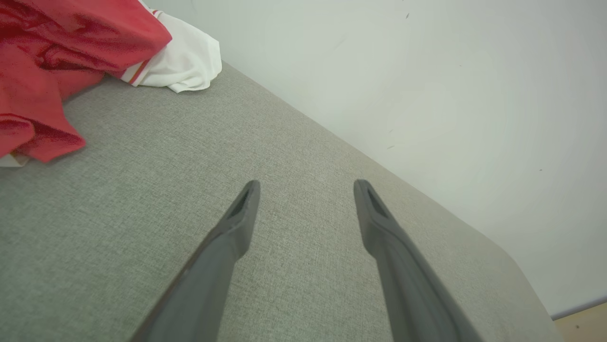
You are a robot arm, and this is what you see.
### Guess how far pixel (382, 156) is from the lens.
about 26.1 inches

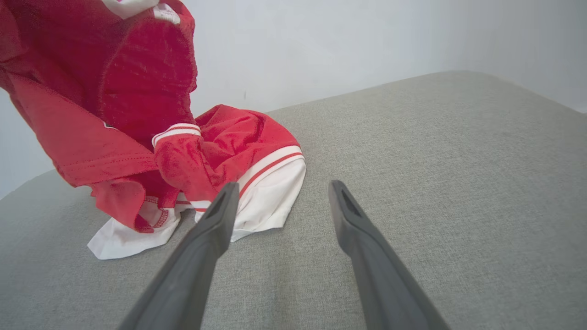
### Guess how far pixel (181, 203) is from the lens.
about 9.1 inches

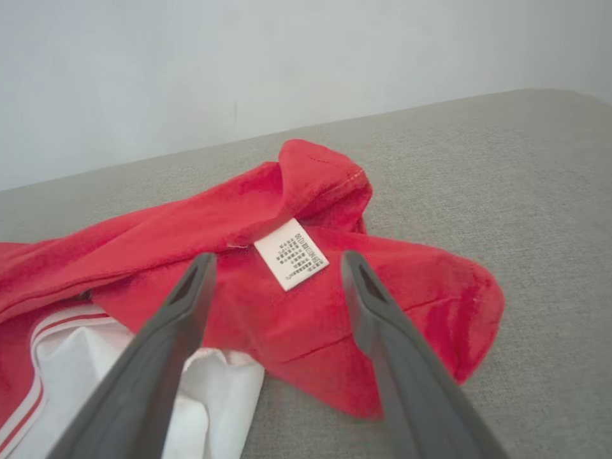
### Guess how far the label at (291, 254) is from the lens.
about 6.5 inches

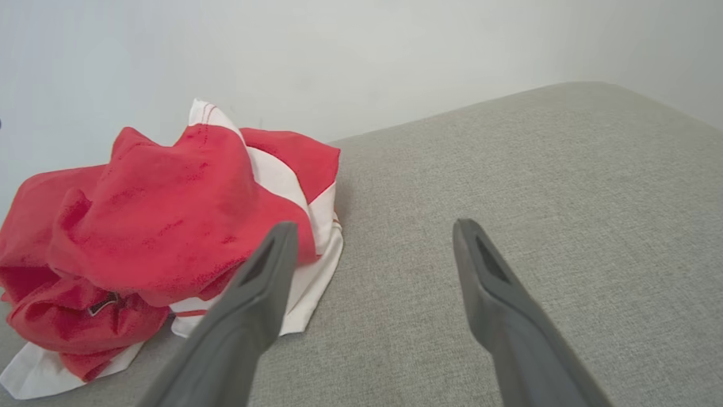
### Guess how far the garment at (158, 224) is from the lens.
about 8.2 inches

